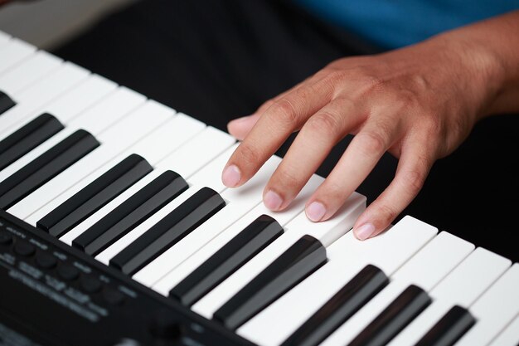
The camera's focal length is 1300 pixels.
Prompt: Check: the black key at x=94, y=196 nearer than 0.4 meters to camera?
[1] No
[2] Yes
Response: 1

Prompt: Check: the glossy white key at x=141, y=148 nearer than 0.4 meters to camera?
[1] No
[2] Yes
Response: 1

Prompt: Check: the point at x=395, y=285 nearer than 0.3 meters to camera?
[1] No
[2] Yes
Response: 1

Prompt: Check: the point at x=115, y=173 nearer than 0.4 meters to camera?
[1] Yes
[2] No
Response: 2

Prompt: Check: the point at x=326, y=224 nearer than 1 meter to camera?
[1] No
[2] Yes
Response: 2

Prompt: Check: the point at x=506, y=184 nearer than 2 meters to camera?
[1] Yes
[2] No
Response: 1

